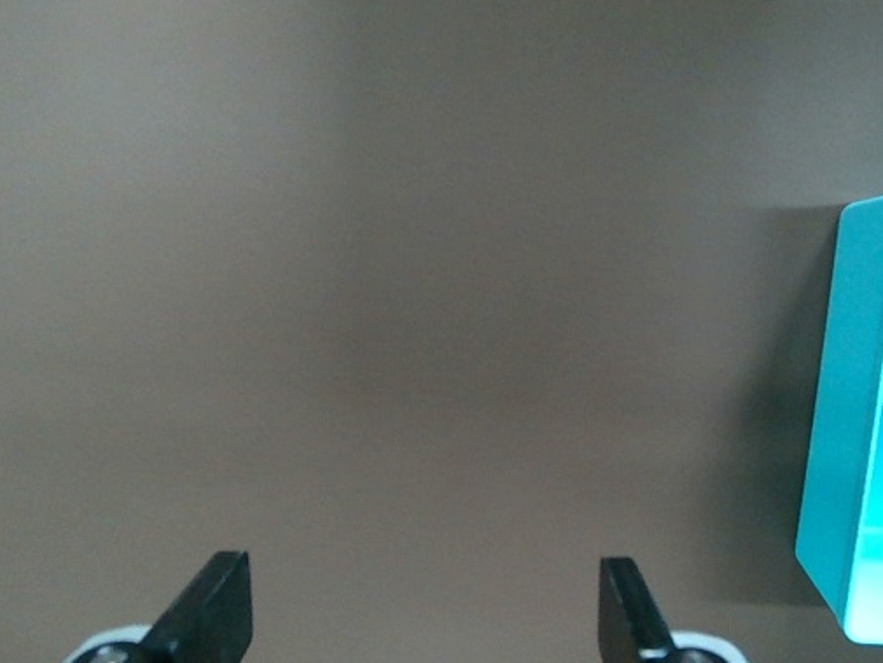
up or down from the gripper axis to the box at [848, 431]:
Down
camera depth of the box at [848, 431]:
49.0 cm
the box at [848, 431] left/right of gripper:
Right
